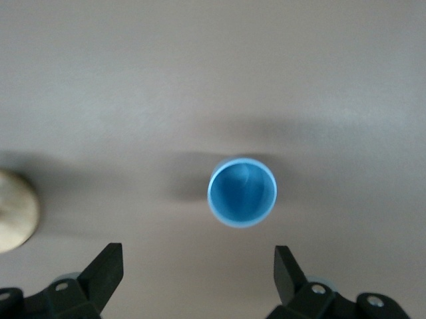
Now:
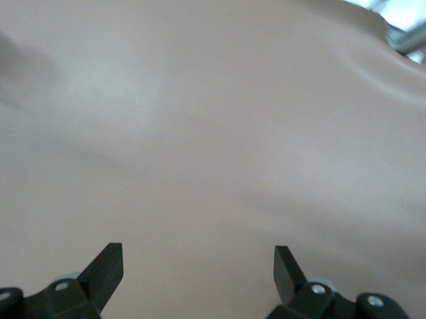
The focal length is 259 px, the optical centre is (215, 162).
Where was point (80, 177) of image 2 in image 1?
[200, 289]
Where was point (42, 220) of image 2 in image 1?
out of view
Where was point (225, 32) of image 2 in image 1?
[327, 57]
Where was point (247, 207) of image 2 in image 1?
[406, 256]
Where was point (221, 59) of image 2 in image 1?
[332, 93]
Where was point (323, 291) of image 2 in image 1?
on the gripper
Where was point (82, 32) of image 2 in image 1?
[142, 120]
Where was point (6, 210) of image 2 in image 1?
out of view
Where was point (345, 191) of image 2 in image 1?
out of view
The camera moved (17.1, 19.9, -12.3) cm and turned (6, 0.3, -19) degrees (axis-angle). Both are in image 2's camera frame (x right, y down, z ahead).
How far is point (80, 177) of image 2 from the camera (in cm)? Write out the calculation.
Same point in image 1: (200, 289)
Lens distortion: small
With the camera's turn undone = (200, 289) rotated by (-6, -0.3, 19) degrees = (150, 311)
Parallax in y = 311 - 177 = 134 px
Pixels from centre = 311 - 162 = 149 px
Depth = (focal length * move down - pixels from centre * move ahead) / parallax = (259 * 19.9 - 149 * (-12.3)) / 134 = (5154.1 - (-1832.7)) / 134 = 6986.8 / 134 = 52.1 cm
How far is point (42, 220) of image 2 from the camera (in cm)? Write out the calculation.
Same point in image 1: out of view, so can't triangulate
Depth ~ 52.3 cm
